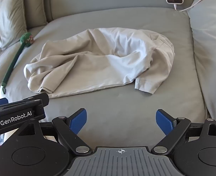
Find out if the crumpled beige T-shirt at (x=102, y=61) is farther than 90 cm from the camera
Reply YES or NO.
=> NO
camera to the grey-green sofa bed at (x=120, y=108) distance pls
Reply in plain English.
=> Close to 27.4 cm.
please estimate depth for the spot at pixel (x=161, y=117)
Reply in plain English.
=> I'd estimate 11.3 cm.
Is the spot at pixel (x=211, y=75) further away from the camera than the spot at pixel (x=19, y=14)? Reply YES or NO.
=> NO
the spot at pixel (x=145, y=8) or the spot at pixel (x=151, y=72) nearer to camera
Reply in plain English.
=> The spot at pixel (x=151, y=72), it seems.
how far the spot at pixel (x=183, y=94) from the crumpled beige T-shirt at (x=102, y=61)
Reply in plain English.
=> The distance is about 22.5 cm.
